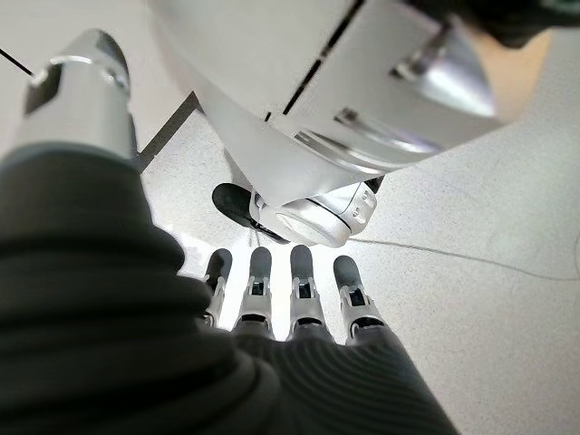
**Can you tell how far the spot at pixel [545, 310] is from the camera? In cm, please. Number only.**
68.7

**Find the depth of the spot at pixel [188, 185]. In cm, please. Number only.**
56.5

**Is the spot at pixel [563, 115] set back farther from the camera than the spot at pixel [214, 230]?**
yes

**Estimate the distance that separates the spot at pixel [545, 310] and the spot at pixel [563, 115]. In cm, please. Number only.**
50.3

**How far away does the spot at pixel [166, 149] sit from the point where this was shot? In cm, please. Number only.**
56.7

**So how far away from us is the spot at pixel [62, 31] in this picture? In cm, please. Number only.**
27.0

